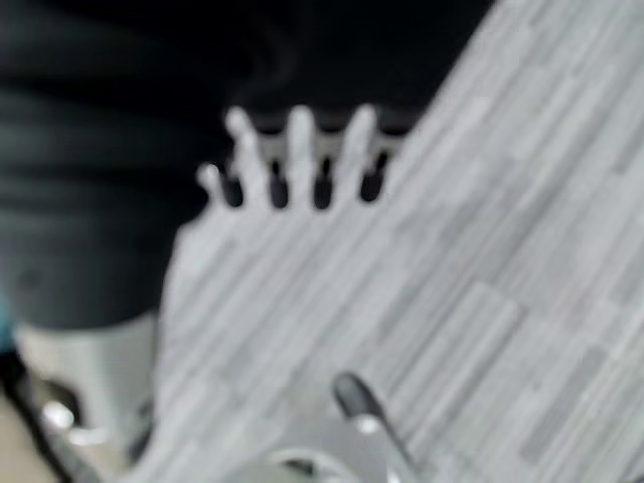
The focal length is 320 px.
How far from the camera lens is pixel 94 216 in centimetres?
9.6

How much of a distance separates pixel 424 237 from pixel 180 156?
22.10 inches

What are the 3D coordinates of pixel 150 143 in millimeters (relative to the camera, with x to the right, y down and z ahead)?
(-33, -24, 68)

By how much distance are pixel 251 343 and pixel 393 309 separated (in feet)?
0.885

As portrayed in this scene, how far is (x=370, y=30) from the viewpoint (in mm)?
68

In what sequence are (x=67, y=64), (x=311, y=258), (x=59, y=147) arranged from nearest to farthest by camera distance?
(x=67, y=64)
(x=59, y=147)
(x=311, y=258)

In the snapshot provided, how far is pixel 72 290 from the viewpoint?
0.357ft

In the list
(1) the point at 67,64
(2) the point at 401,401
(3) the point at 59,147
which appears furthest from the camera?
(2) the point at 401,401

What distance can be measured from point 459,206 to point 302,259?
30.4 centimetres

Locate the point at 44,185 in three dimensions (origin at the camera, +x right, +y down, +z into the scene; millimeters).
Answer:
(-73, -20, 88)

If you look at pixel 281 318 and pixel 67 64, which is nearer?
pixel 67 64

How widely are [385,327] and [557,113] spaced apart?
1.659 ft

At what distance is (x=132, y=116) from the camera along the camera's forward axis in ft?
0.204

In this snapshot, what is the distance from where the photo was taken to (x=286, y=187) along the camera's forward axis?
15.2cm

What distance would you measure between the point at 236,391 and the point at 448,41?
61.0 cm

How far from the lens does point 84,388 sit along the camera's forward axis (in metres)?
0.140

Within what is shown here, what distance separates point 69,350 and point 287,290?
48.7cm

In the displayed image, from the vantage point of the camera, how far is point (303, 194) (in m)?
0.657

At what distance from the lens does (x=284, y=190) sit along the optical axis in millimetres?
151

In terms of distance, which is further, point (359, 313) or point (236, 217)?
point (236, 217)

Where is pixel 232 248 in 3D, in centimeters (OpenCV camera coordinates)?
(-15.3, -1.8, 65.8)

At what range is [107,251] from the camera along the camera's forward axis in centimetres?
10.4

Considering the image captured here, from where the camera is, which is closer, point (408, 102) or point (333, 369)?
point (408, 102)
